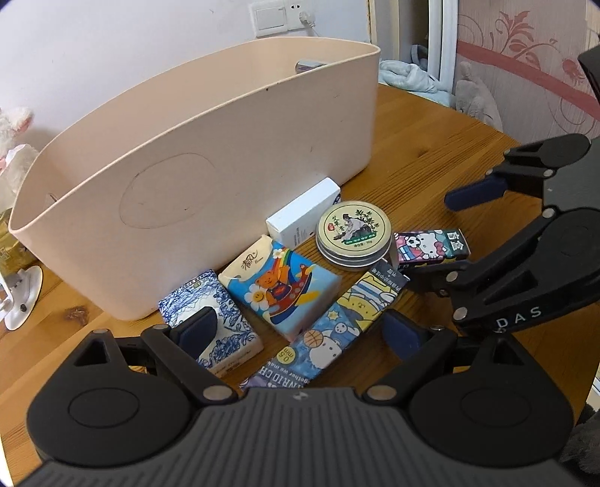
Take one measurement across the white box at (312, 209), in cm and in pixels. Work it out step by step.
Actual size ≈ 6.1 cm
Opposite edges: (274, 238), (340, 190)
Size in pixels = √((340 - 274)² + (238 - 190)²) = 82 px
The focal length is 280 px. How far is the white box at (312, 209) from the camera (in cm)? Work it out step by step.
Depth = focal length × actual size / size in pixels = 280 × 6.1 / 82 = 20.8 cm
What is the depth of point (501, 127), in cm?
46.6
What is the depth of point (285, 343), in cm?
16.2
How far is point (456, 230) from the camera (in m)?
0.172
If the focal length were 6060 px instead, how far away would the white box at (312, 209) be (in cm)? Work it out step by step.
Depth = focal length × actual size / size in pixels = 6060 × 6.1 / 82 = 450.8 cm
